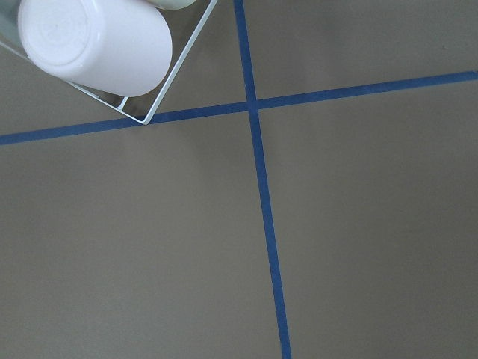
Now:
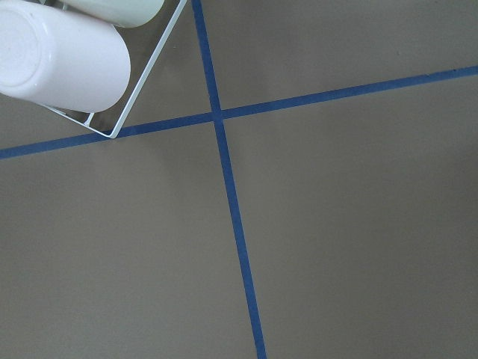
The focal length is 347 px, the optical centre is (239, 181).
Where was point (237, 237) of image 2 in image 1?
[267, 231]
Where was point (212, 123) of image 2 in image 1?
[247, 112]
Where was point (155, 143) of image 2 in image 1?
[188, 131]
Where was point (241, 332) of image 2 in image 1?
[266, 327]
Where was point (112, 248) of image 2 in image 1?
[140, 235]
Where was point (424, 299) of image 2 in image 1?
[456, 304]
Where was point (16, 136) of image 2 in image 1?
[48, 118]
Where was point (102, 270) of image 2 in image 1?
[129, 257]
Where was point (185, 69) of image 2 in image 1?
[221, 56]
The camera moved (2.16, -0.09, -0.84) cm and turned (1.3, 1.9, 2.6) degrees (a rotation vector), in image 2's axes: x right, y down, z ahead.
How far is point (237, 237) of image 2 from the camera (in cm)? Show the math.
Same point in image 1: (267, 231)
Lens distortion: small
With the camera's turn undone = (267, 231) rotated by (-1.3, -1.9, -2.6) degrees = (258, 238)
Shift in x = 258 - 237 = 21 px
Pixels from centre = 258 - 239 = 19 px
Depth = (focal length × move right - pixels from centre × move ahead) / shift = (347 × 2.16 - 19 × (-0.84)) / 21 = (749.52 - (-15.96)) / 21 = 765.48 / 21 = 36.5 cm
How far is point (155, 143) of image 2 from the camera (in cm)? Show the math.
Same point in image 1: (188, 131)
Lens distortion: small
With the camera's turn undone = (188, 131) rotated by (-1.3, -1.9, -2.6) degrees = (174, 141)
Shift in x = 174 - 155 = 19 px
Pixels from centre = 174 - 239 = -65 px
Depth = (focal length × move right - pixels from centre × move ahead) / shift = (347 × 2.16 - (-65) × (-0.84)) / 19 = (749.52 - 54.6) / 19 = 694.92 / 19 = 36.6 cm
